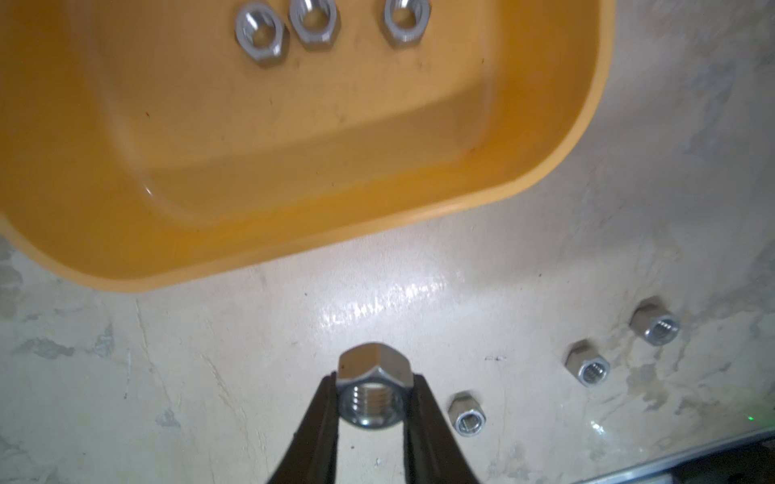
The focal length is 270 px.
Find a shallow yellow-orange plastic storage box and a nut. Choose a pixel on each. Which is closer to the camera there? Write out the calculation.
Shallow yellow-orange plastic storage box: pixel (187, 163), depth ~ 15.2 cm
Nut: pixel (375, 377), depth ~ 8.3 cm
Depths: 8.3 < 15.2
Closer to the camera: nut
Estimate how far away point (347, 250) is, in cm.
17.5
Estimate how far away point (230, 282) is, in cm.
17.6
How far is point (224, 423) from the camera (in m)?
0.202
